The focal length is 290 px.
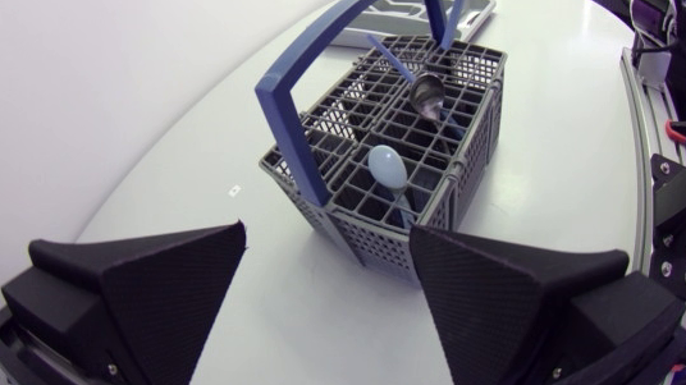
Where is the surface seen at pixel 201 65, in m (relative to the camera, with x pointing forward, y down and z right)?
(0.632, -0.318, -0.367)

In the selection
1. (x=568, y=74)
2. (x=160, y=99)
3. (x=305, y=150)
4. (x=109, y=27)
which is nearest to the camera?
(x=305, y=150)

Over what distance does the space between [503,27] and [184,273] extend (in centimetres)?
64.8

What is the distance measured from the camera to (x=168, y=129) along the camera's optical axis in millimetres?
626

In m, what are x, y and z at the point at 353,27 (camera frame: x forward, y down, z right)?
(0.589, -0.377, 0.027)

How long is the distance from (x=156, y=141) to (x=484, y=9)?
0.86 meters

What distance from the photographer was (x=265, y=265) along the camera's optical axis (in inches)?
12.59

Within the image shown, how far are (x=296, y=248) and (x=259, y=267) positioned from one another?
51 mm

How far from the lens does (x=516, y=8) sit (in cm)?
49.6

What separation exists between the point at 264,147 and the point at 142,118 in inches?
15.20

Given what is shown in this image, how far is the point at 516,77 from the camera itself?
0.37 metres

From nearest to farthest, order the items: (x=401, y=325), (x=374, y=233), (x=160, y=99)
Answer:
(x=374, y=233) < (x=401, y=325) < (x=160, y=99)

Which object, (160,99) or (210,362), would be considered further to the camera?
(160,99)

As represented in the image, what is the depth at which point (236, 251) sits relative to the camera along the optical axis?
94 millimetres

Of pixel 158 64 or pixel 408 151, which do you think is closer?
pixel 408 151

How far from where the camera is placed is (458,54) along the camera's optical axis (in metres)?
0.25

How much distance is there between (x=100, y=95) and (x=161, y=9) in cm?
24.9

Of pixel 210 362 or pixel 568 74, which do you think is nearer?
pixel 210 362

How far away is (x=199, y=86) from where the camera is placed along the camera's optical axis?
651 millimetres

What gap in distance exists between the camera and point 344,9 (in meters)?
0.14

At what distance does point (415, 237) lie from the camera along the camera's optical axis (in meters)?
0.10

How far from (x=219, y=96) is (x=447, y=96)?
57.8 centimetres

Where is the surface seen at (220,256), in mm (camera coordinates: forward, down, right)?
(83, 21, -37)
